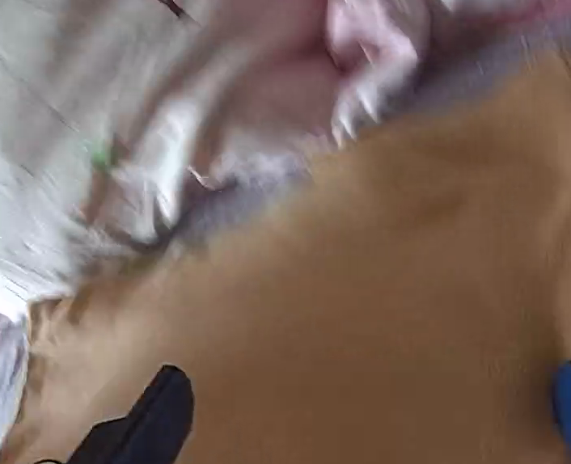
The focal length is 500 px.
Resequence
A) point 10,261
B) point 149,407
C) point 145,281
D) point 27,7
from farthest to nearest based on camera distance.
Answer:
point 10,261, point 145,281, point 27,7, point 149,407

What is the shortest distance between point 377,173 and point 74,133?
187 mm

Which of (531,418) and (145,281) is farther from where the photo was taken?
(145,281)

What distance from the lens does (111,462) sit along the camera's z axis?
0.266ft

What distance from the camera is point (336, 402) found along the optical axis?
5.89 inches

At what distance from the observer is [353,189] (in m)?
0.20

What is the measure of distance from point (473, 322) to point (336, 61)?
0.549 ft

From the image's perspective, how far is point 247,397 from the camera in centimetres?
17.7

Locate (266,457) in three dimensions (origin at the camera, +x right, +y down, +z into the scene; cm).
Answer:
(-0.9, 7.5, 15.4)

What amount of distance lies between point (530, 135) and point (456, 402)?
93 millimetres

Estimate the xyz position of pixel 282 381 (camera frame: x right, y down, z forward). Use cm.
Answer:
(-0.2, 5.2, 17.1)

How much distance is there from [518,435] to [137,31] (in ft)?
0.82

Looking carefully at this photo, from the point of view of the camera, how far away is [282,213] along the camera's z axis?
0.782ft

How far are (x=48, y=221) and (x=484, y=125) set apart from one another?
0.29 meters

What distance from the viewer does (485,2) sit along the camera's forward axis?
192mm

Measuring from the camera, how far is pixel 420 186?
178mm

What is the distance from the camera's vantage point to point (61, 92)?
0.865ft

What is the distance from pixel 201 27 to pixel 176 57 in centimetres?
2.1

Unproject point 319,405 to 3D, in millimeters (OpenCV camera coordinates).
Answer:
(10, 56, 153)

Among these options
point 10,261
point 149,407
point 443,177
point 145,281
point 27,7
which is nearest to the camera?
point 149,407

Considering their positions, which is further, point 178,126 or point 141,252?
point 141,252

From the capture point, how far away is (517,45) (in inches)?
8.04

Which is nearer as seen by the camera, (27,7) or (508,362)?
(508,362)
